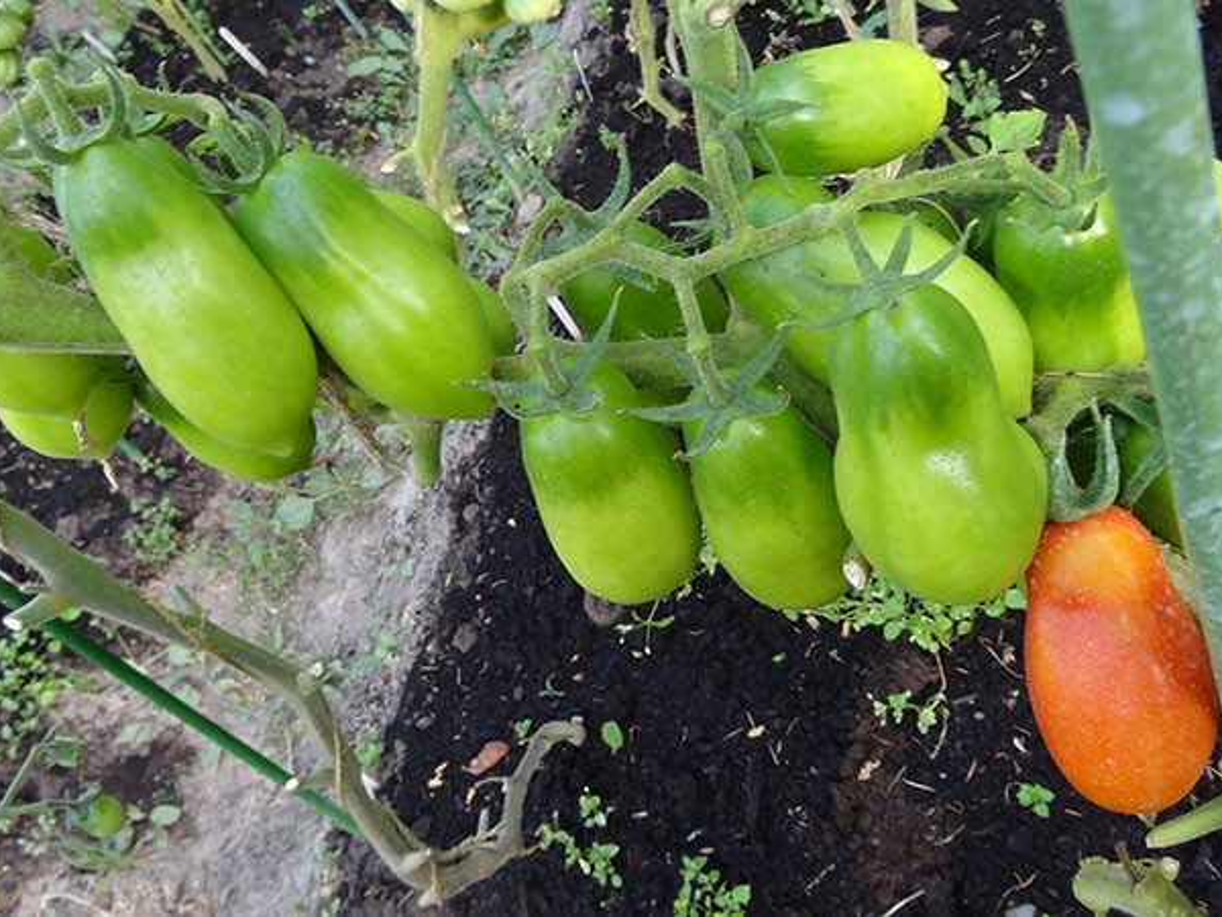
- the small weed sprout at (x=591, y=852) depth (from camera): 0.698 m.
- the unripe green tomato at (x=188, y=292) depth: 0.303 m.
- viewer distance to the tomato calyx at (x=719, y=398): 0.327 m.
